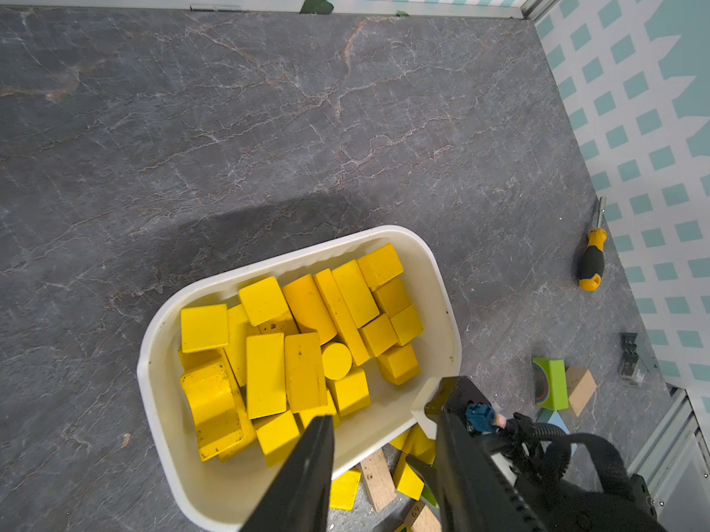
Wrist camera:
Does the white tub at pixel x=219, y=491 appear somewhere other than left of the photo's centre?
no
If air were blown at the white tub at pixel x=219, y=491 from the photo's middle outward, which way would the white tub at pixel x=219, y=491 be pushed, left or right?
left
